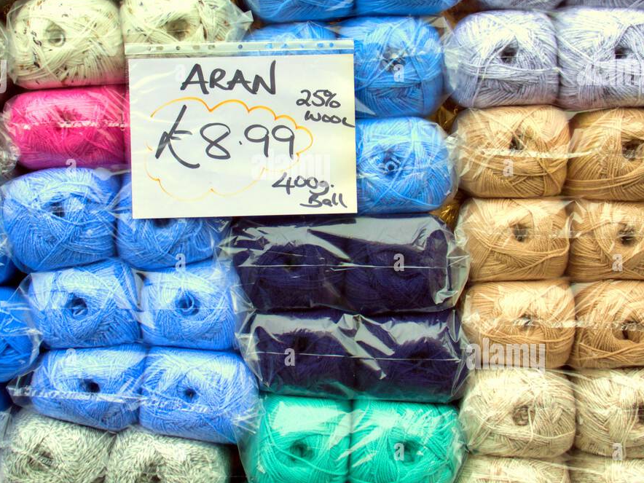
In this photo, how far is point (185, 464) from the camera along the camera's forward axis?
113cm

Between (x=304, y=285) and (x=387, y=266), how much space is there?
6.3 inches

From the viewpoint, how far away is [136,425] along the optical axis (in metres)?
1.16

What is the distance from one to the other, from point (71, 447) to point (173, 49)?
0.78 m

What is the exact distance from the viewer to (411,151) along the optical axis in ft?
3.57

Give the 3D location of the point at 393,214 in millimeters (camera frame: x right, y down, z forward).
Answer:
(139, -54, 1149)

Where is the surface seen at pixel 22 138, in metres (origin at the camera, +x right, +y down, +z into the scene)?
(-0.57, -0.19, 1.07)

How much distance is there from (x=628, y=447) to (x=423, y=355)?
1.39 feet

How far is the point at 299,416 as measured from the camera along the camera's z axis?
44.6 inches

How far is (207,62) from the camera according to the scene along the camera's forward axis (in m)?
1.08

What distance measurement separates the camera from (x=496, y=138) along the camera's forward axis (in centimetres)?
110

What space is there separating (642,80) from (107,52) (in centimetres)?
100

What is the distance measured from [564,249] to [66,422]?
1014mm

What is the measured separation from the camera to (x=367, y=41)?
1082mm

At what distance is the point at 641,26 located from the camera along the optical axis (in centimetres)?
110

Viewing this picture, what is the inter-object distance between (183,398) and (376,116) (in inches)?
25.9

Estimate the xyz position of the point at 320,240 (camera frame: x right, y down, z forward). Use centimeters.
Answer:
(0, 0, 111)

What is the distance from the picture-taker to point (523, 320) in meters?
1.14
